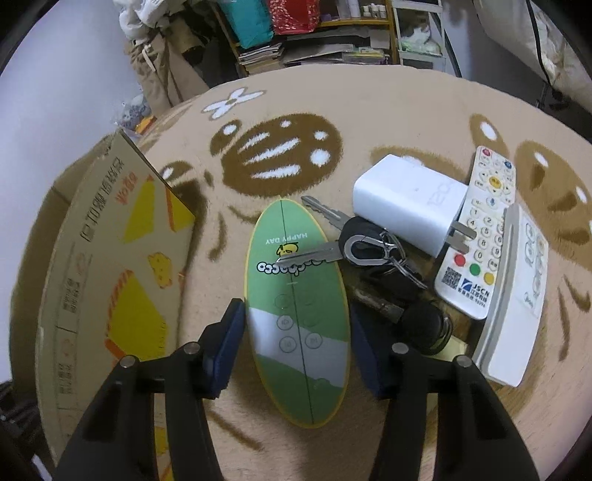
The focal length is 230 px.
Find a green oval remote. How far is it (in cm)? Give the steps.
Position in the image: (298, 322)
Edges: (248, 318), (348, 307)
Apparent span = sqrt((348 - 248)^2 + (318 - 307)^2) = 101 px
True span: about 5.3 cm
Distance = focal length * true span / apparent span = 230 * 5.3 / 101 = 12.1 cm
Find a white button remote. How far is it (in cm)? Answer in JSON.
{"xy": [480, 238], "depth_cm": 10.5}
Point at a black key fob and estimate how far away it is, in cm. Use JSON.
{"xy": [426, 326], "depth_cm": 10.0}
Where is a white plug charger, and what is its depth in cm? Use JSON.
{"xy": [407, 200], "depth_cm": 11.0}
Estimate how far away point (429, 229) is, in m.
0.103
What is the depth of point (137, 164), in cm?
12.0
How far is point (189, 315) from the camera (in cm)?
15.1
